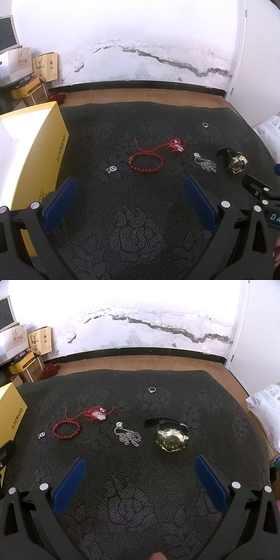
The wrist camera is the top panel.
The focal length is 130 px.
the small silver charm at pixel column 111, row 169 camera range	10.3 in
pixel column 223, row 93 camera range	62.8 in
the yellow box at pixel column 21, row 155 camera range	10.1 in
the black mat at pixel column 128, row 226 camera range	7.4 in
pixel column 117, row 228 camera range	7.2 in
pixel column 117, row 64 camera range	52.0 in
